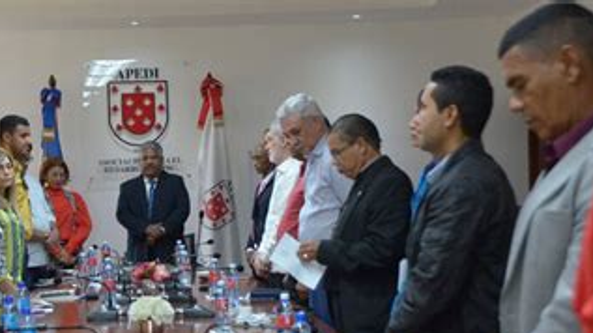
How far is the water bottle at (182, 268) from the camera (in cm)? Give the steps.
Endpoints: (181, 241), (186, 288)
True size ≈ 27.8 cm
Size in the image = √((186 − 181)² + (288 − 241)²) = 47 px
Focal length ≈ 1010 px
Distance = focal length × true size / size in the image = 1010 × 27.8 / 47 = 597.4 cm
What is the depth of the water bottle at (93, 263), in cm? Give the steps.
Endpoints: (93, 244), (92, 277)
True size ≈ 21.8 cm
Size in the image = √((93 − 92)² + (277 − 244)²) = 33 px
Distance = focal length × true size / size in the image = 1010 × 21.8 / 33 = 667.2 cm
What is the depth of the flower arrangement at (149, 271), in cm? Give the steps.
Endpoints: (132, 271), (171, 272)
True size ≈ 22.5 cm
Size in the image = √((171 − 132)² + (272 − 271)²) = 39 px
Distance = focal length × true size / size in the image = 1010 × 22.5 / 39 = 582.7 cm
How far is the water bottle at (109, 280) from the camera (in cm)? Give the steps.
Endpoints: (109, 256), (111, 310)
True size ≈ 30.9 cm
Size in the image = √((111 − 109)² + (310 − 256)²) = 54 px
Distance = focal length × true size / size in the image = 1010 × 30.9 / 54 = 577.9 cm
